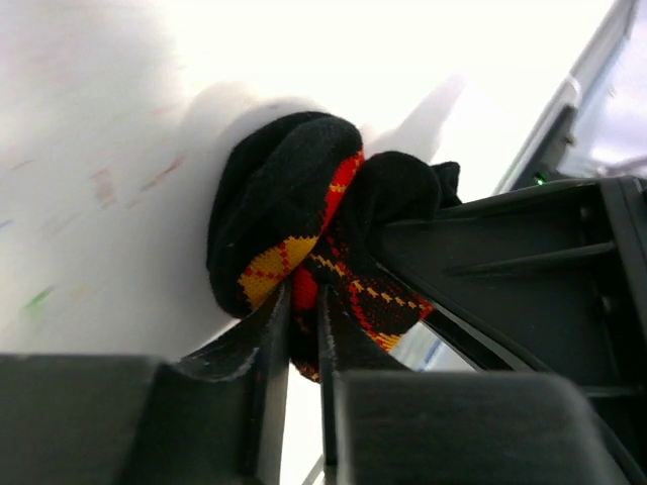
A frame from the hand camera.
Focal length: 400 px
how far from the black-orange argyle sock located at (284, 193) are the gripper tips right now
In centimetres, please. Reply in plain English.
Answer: The gap is 4 centimetres.
